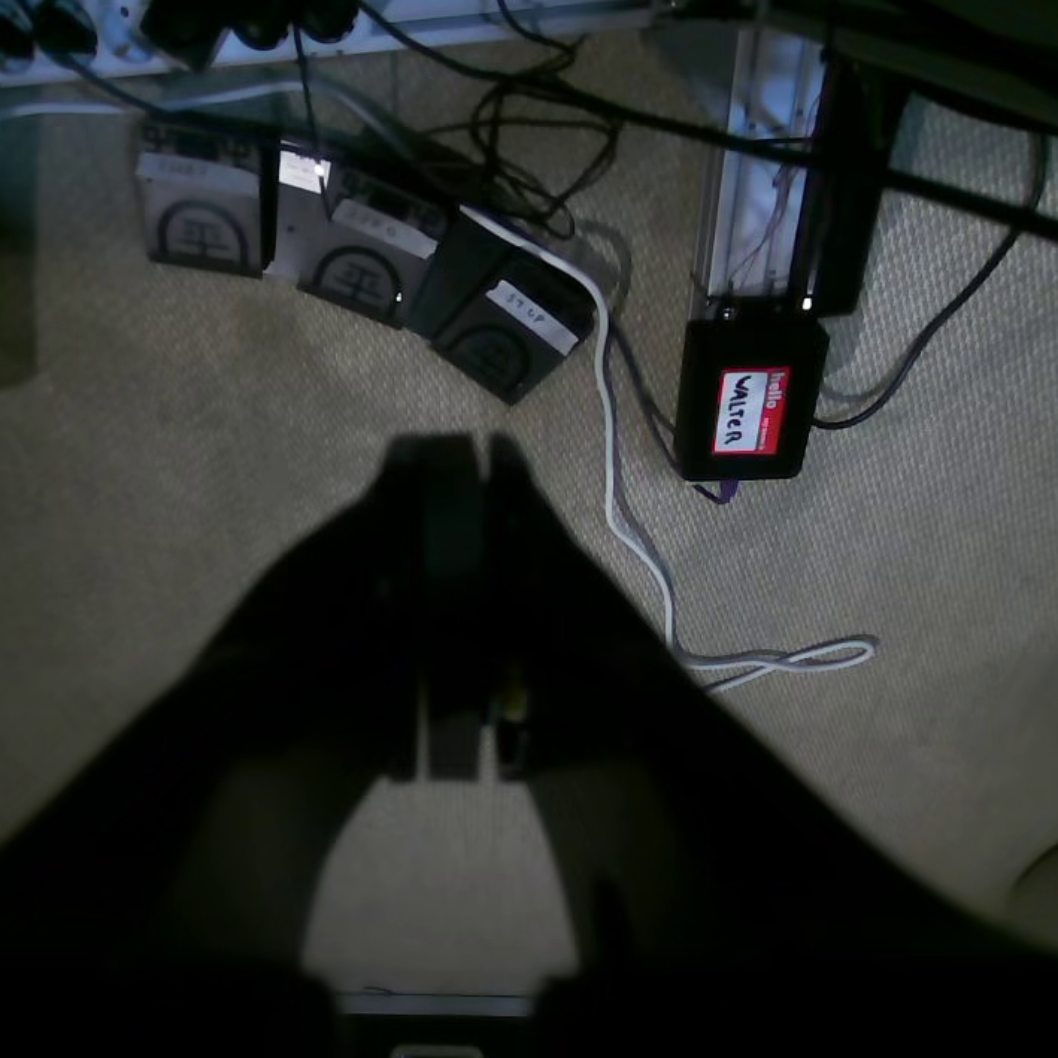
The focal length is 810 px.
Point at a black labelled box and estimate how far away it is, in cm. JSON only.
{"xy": [748, 408], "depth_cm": 67.2}
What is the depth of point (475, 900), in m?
1.150
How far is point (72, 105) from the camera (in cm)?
56.4
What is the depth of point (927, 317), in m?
0.732
